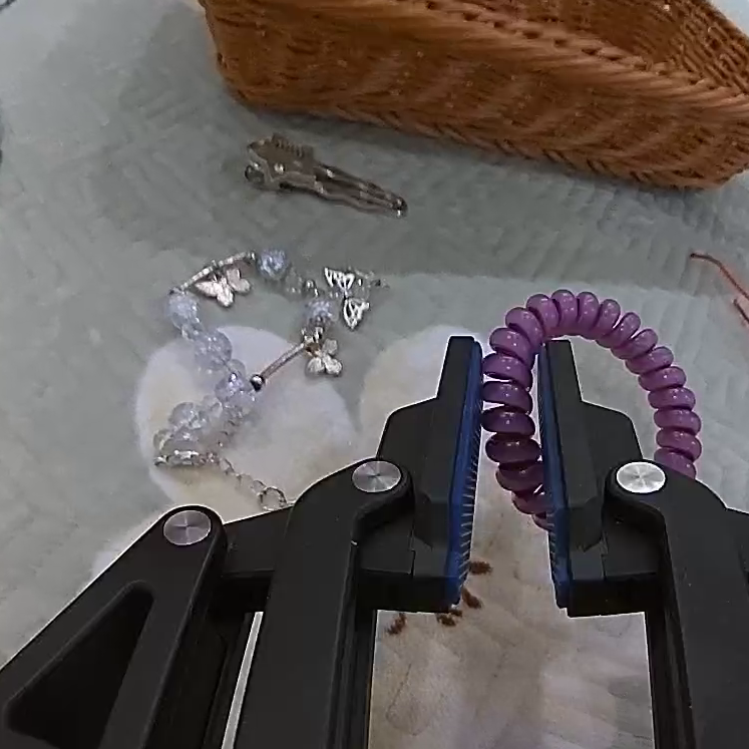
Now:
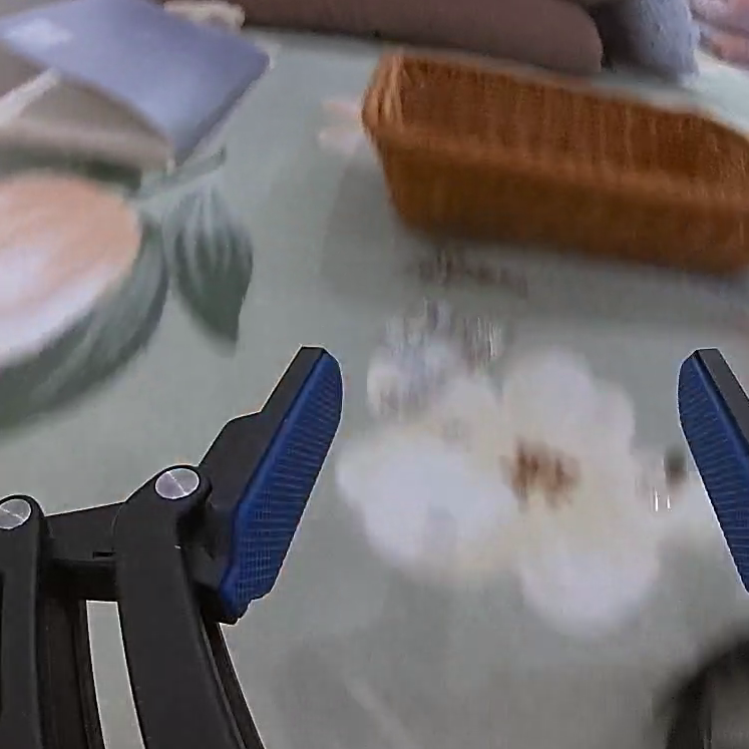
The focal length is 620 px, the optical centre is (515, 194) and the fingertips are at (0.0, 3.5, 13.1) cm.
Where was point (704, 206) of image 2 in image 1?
[660, 92]
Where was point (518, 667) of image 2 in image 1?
out of view
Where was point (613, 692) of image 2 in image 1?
out of view
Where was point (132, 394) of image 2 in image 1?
out of view
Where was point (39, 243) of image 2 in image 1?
out of view
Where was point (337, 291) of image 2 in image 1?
[114, 213]
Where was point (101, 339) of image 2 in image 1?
out of view
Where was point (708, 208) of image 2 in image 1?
[665, 96]
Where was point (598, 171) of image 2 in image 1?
[513, 29]
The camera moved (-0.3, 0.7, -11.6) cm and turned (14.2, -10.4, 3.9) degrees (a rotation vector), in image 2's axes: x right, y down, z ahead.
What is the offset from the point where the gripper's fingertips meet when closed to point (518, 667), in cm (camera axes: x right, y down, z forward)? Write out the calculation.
In image 1: out of view, so can't triangulate
Estimated depth ≈ 13.7 cm
Right of the camera ≈ 0.1 cm
Down from the camera ≈ 13.3 cm
Offset = (right, down, depth) - fingertips = (0.1, 13.3, 13.7) - (0.0, 3.5, 13.1) = (0.1, 9.8, 0.6) cm
Would the fingertips close on that exact spot? no
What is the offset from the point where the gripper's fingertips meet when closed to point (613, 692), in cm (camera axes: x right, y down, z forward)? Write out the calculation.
In image 1: out of view, so can't triangulate
Estimated depth ≈ 13.3 cm
Right of the camera ≈ 2.8 cm
Down from the camera ≈ 14.2 cm
Offset = (right, down, depth) - fingertips = (2.8, 14.2, 13.3) - (0.0, 3.5, 13.1) = (2.8, 10.7, 0.2) cm
Would the fingertips close on that exact spot? no
